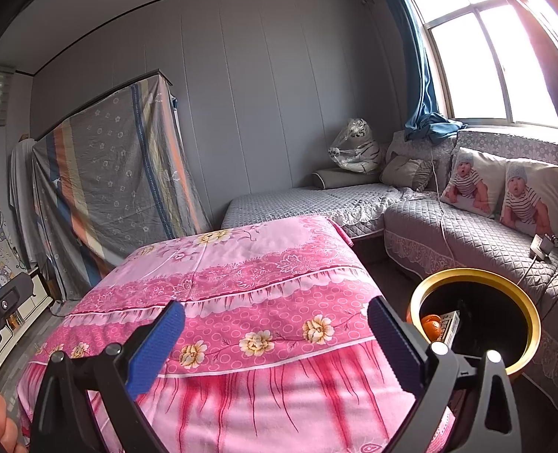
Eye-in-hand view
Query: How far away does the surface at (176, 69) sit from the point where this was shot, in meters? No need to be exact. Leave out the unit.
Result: 1.6
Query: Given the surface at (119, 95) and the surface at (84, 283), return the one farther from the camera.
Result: surface at (84, 283)
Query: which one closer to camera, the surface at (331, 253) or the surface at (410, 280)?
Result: surface at (331, 253)
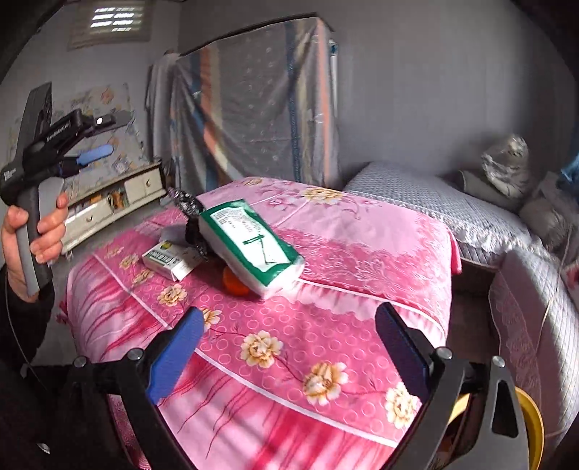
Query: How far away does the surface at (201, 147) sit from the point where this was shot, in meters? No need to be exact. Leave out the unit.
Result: 1.8
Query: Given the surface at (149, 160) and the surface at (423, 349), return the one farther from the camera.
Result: surface at (149, 160)
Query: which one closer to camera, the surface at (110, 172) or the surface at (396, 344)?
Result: surface at (396, 344)
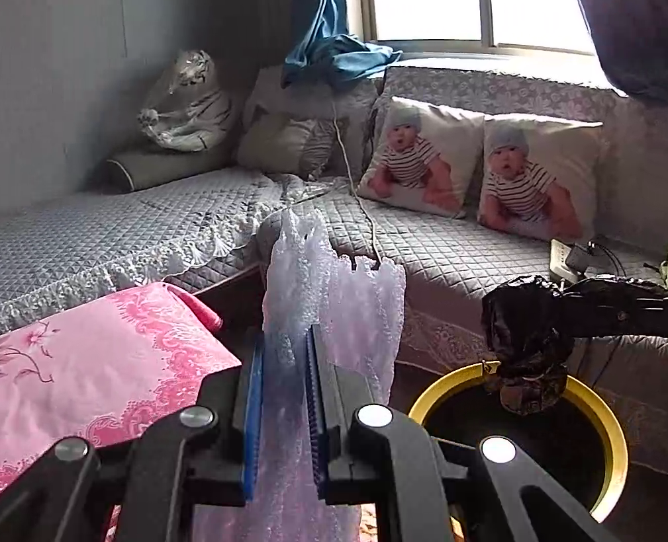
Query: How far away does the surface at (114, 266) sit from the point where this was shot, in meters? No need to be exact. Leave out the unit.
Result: 1.0
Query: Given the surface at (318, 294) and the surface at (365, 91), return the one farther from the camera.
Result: surface at (365, 91)
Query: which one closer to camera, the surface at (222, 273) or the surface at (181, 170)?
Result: surface at (222, 273)
